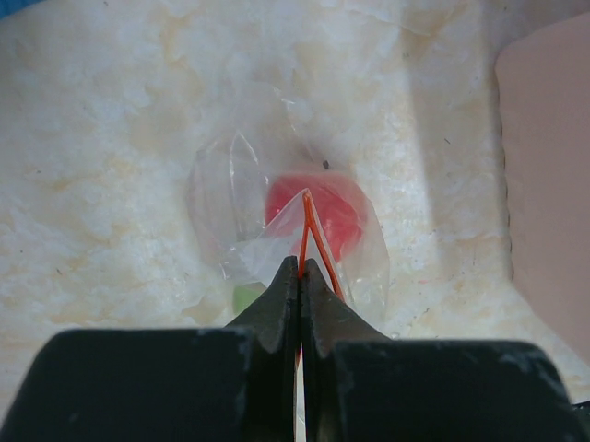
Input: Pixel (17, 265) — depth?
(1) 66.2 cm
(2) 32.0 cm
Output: 2
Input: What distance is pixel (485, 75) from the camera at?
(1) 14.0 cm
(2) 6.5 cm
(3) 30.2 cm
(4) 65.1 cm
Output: 3
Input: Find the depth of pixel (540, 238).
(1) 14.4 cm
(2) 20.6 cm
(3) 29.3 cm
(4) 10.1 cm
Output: 3
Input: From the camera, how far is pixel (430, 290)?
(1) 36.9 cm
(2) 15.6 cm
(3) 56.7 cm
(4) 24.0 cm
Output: 1
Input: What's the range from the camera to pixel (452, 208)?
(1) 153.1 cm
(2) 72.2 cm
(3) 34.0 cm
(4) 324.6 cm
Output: 3
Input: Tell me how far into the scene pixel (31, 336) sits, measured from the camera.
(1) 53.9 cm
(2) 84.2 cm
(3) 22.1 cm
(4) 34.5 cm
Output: 4
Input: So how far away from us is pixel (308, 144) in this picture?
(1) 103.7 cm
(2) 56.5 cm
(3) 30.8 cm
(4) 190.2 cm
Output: 3
